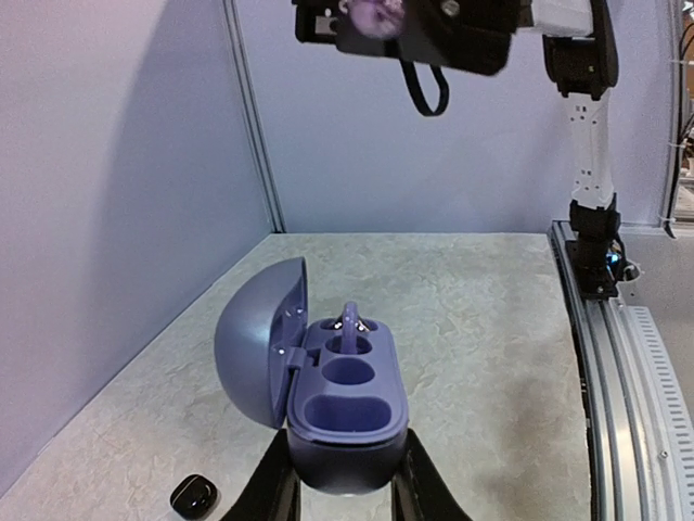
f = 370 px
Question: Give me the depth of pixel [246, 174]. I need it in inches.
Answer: 36.3 in, roughly.

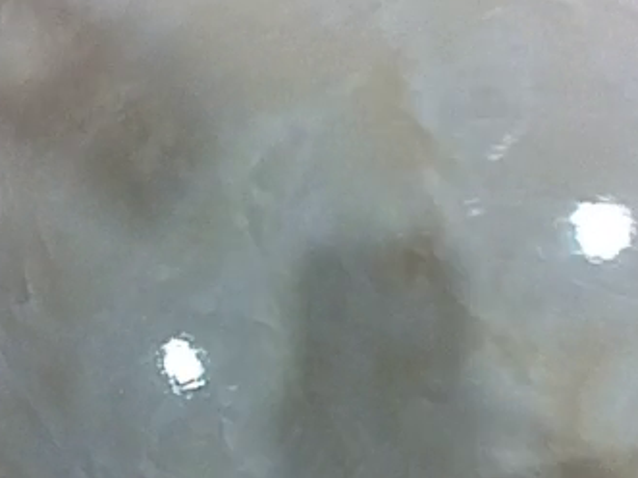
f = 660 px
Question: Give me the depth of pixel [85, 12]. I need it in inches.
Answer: 6.6 in, roughly.

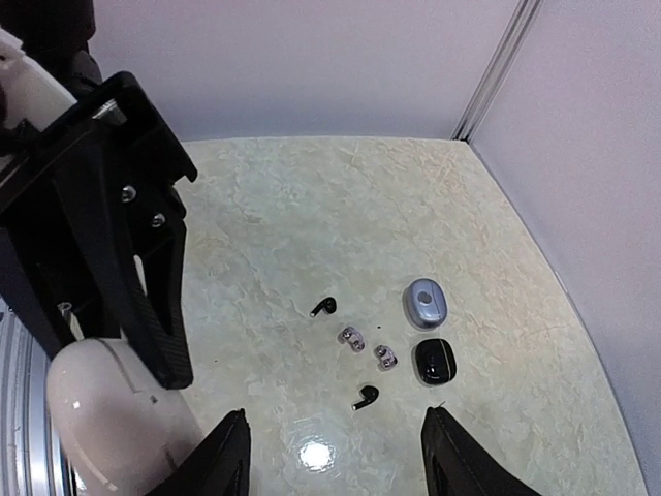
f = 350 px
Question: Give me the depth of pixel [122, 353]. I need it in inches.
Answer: 3.0 in, roughly.

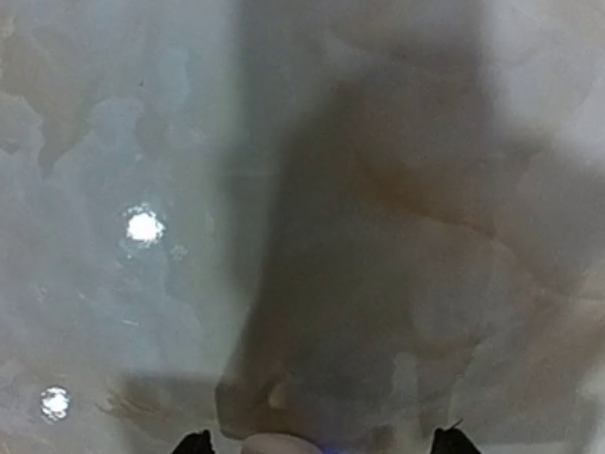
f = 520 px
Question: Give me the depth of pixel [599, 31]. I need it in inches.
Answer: 2.6 in, roughly.

